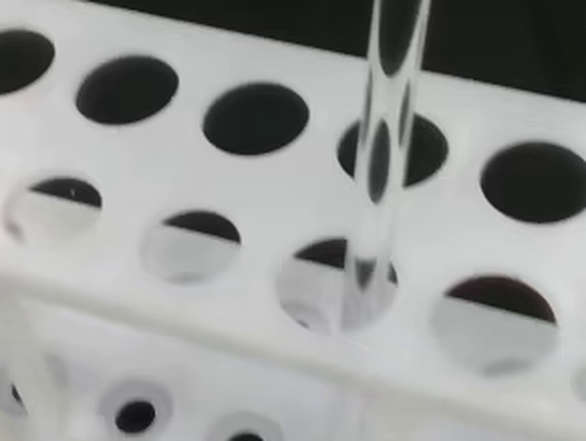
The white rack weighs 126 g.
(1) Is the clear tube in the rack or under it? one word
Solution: In
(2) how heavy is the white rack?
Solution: 126 g
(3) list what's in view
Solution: A white rack with round holes and a clear glass tube or rod.
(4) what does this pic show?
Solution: A close-up of a clear tube or rod in one hole of a white rack, against a dark background.
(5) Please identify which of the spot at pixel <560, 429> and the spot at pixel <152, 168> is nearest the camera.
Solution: spot at pixel <560, 429>
